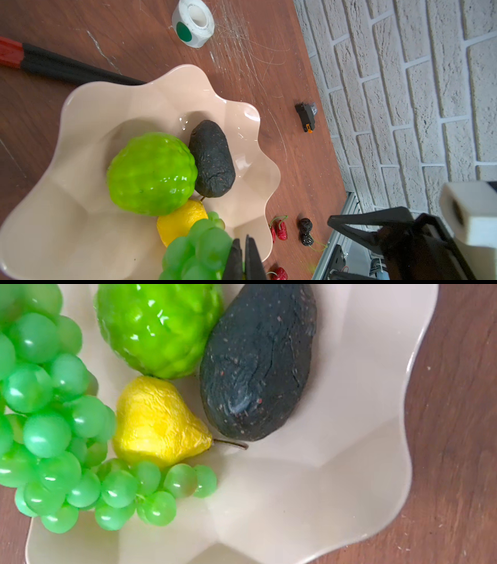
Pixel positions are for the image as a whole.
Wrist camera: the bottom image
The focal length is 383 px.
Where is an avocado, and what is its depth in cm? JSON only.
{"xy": [258, 354], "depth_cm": 19.0}
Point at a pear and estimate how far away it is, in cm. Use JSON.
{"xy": [155, 425], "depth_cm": 21.5}
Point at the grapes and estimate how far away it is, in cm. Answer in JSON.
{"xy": [25, 403], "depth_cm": 16.5}
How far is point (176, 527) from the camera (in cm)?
23.5
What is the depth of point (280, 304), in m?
0.192
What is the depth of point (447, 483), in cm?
21.2
